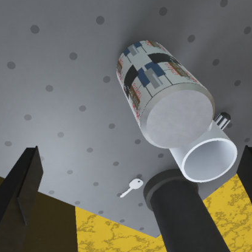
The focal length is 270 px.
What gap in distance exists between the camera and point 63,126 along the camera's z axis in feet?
1.161

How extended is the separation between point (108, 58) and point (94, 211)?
0.271 m

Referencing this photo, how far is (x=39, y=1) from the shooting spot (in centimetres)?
26.6

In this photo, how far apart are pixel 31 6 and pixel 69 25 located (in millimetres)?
41

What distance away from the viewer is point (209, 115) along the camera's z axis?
0.235 meters

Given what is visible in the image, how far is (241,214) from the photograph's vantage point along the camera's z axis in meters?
1.709

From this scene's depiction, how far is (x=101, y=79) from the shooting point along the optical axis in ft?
1.077

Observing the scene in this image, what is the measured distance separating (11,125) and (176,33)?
0.756 feet

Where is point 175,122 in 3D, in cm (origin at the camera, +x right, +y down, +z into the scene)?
(4.2, -0.3, 23.2)

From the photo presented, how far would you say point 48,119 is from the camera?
1.127 ft

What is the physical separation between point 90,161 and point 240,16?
26.9 centimetres

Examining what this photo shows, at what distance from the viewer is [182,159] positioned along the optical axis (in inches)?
11.93

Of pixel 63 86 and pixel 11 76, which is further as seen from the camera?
pixel 63 86

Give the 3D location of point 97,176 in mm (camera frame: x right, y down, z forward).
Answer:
(-44, 79, 418)

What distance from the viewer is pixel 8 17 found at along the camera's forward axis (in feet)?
0.878
